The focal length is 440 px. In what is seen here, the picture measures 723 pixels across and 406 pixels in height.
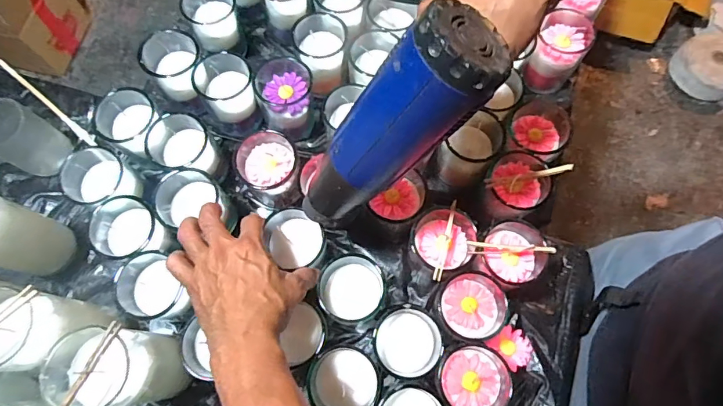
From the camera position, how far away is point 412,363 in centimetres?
46.6

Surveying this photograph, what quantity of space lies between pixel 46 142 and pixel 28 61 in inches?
41.76

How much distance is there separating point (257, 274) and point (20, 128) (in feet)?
1.29

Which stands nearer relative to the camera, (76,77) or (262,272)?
(262,272)

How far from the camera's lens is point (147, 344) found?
0.43 metres

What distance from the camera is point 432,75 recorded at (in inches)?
10.82

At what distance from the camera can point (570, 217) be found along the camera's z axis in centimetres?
130.0

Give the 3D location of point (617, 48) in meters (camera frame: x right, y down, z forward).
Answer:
(0.860, -0.519, 1.483)

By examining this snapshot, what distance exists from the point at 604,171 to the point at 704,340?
4.048 ft

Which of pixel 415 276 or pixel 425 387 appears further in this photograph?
pixel 415 276

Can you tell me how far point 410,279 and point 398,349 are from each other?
10.2 cm

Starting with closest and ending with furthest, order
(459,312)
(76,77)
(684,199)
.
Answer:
(459,312), (684,199), (76,77)

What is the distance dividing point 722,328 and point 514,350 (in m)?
0.27

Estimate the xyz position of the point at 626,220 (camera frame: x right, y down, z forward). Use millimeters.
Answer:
(786, 51, 1309)

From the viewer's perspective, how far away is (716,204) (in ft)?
4.33

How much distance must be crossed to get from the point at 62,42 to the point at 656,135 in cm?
192.9

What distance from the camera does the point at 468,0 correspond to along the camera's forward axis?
0.33 meters

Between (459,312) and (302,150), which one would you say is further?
(302,150)

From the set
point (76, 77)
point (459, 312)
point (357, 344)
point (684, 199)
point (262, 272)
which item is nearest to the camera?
point (262, 272)

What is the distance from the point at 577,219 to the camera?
51.11 inches

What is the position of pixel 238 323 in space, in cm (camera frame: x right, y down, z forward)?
(-10.1, 9.9, 36.4)

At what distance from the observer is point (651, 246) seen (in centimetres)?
54.0

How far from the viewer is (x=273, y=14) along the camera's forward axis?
2.020ft
